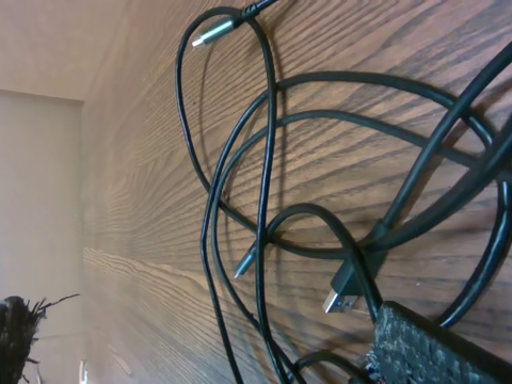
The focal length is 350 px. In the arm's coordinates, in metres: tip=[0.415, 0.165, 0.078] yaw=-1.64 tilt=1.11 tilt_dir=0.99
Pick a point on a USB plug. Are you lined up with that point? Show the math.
USB plug: at (338, 297)
Spot straight below the gripper: (402, 280)
Offset right in the picture ~ -0.024 m
Offset up in the picture ~ -0.012 m
Picture right, in the arm's axes = (cos(yaw), sin(yaw)) = (cos(-1.64), sin(-1.64)) = (-0.069, -0.998)
Picture up, in the arm's axes = (-sin(yaw), cos(yaw)) = (0.998, -0.069)
Move = offset right * picture right + offset up * picture up = -0.024 * (-0.069, -0.998) + (-0.012) * (0.998, -0.069) = (-0.010, 0.025) m
New position = tip + move = (0.415, 0.165) + (-0.010, 0.025) = (0.405, 0.190) m
Distance to move = sqrt((-0.010)**2 + 0.025**2) = 0.027 m
Lined up (within 0.02 m)? 0.027 >= 0.02, so no
